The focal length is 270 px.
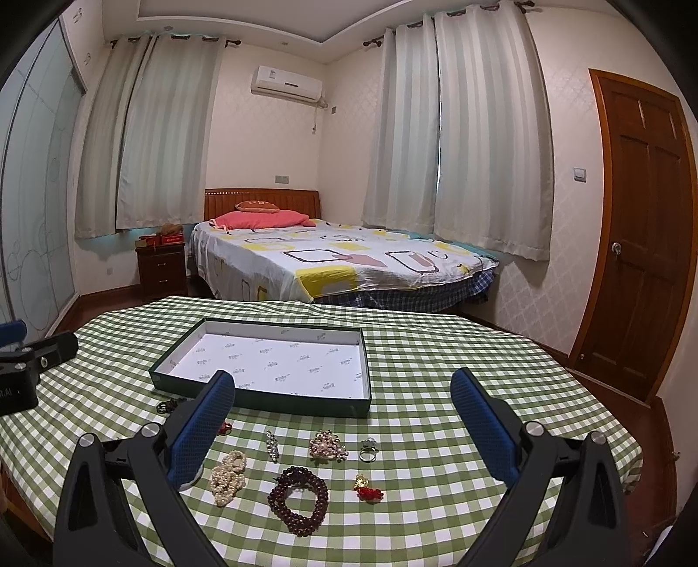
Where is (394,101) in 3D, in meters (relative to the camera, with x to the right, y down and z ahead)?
(0.481, -1.755, 1.859)

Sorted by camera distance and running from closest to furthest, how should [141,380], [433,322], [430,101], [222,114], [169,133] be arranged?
[141,380] < [433,322] < [430,101] < [169,133] < [222,114]

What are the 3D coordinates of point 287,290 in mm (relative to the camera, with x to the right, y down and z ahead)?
(-159, -27, 797)

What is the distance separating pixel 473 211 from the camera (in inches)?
61.88

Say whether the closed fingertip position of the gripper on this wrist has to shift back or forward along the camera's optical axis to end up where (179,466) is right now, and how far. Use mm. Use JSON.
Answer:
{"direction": "back", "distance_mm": 71}

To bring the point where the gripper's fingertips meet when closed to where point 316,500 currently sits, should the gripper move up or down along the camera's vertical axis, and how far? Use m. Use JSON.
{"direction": "down", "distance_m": 0.163}

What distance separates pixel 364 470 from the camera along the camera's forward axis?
0.249 m

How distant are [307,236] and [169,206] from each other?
1.519 meters

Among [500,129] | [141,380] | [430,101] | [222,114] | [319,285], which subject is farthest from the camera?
[222,114]

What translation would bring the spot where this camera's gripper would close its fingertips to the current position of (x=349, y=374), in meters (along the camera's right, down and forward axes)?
(0.014, 0.087, 0.295)

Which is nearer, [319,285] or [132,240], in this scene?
[319,285]

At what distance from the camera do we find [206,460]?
235 mm

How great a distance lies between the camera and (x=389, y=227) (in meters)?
2.178

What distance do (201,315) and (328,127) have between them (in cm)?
303.3

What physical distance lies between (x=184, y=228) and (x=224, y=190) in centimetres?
55.7

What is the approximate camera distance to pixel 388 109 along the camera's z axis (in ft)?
6.378

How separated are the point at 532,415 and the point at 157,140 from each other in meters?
2.955

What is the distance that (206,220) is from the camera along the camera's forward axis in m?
2.330

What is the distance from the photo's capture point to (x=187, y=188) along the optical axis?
6.846ft

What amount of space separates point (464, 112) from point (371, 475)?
213.7 centimetres

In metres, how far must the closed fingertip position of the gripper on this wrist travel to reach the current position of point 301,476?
0.178

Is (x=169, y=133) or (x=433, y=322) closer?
(x=433, y=322)

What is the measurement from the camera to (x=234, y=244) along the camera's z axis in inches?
51.58

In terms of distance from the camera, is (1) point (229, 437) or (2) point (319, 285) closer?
(1) point (229, 437)

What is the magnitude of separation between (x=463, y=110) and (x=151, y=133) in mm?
2658

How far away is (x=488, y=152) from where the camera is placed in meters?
1.357

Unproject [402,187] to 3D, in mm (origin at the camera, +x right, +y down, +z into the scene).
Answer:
(509, -917, 2018)
